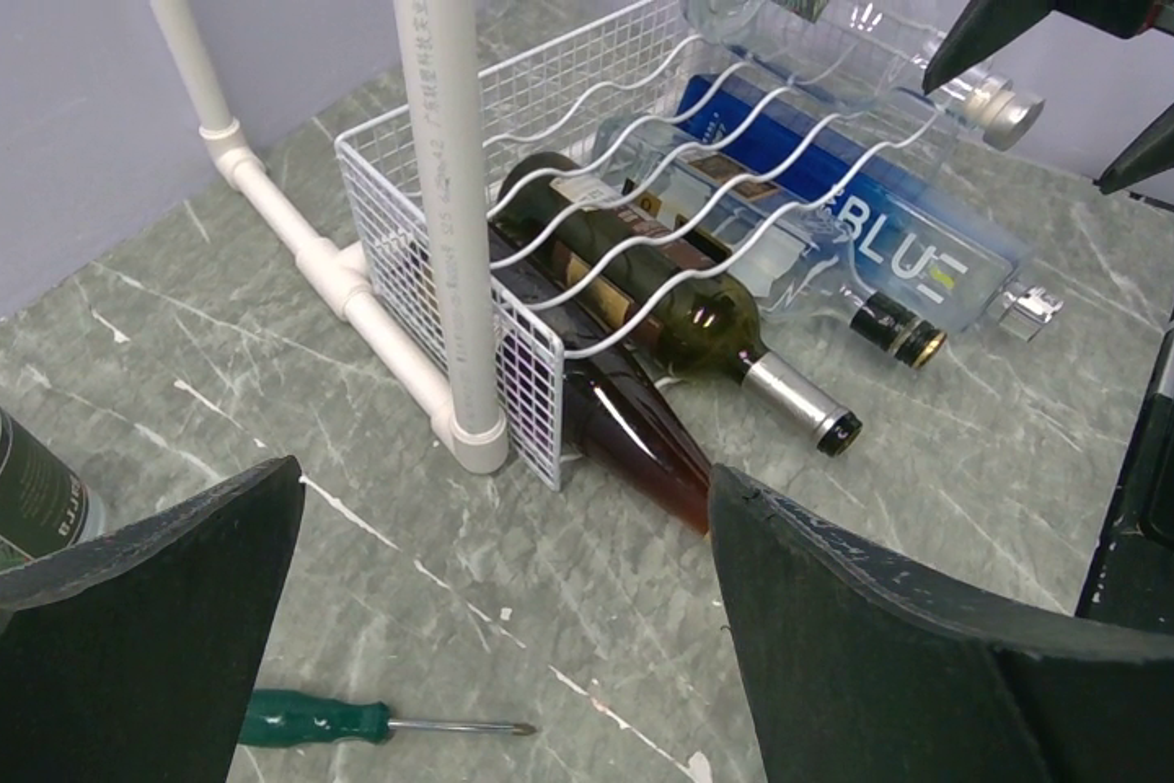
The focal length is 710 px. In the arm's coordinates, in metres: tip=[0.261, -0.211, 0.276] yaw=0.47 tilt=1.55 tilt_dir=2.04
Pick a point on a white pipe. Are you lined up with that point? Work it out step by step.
White pipe: at (434, 33)
Spot straight below the gripper: (537, 747)
Error right in the image: about -0.025 m
Error up in the image: about 0.144 m
Image right, in the arm's axes = (cos(yaw), sin(yaw)) = (cos(0.47), sin(0.47)) = (0.892, 0.453)
Image up, in the arm's axes = (-sin(yaw), cos(yaw)) = (-0.453, 0.892)
Move = error right * image right + error up * image up = -0.025 * (0.892, 0.453) + 0.144 * (-0.453, 0.892) = (-0.088, 0.117) m
New position = tip + move = (0.261, -0.211) + (-0.088, 0.117) = (0.173, -0.094) m
Length of the move = sqrt((-0.088)^2 + 0.117^2) = 0.146 m
Lined up (within 0.02 m)? 0.146 >= 0.02, so no
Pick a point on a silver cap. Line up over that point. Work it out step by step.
Silver cap: at (1029, 305)
Spot straight below the gripper: (537, 747)
Error right in the image: about 0.315 m
Error up in the image: about 0.245 m
Image right, in the arm's axes = (cos(yaw), sin(yaw)) = (cos(0.47), sin(0.47)) = (0.892, 0.453)
Image up, in the arm's axes = (-sin(yaw), cos(yaw)) = (-0.453, 0.892)
Move = error right * image right + error up * image up = 0.315 * (0.892, 0.453) + 0.245 * (-0.453, 0.892) = (0.170, 0.361) m
New position = tip + move = (0.261, -0.211) + (0.170, 0.361) = (0.431, 0.150) m
Length of the move = sqrt(0.170^2 + 0.361^2) = 0.399 m
Lined up already (within 0.02 m)? 0.399 >= 0.02, so no
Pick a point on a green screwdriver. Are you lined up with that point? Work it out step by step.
Green screwdriver: at (291, 718)
Spot straight below the gripper: (537, 747)
Error right in the image: about -0.121 m
Error up in the image: about 0.007 m
Image right, in the arm's axes = (cos(yaw), sin(yaw)) = (cos(0.47), sin(0.47)) = (0.892, 0.453)
Image up, in the arm's axes = (-sin(yaw), cos(yaw)) = (-0.453, 0.892)
Move = error right * image right + error up * image up = -0.121 * (0.892, 0.453) + 0.007 * (-0.453, 0.892) = (-0.111, -0.049) m
New position = tip + move = (0.261, -0.211) + (-0.111, -0.049) = (0.150, -0.260) m
Length of the move = sqrt((-0.111)^2 + (-0.049)^2) = 0.121 m
Lined up (within 0.02 m)? 0.121 >= 0.02, so no
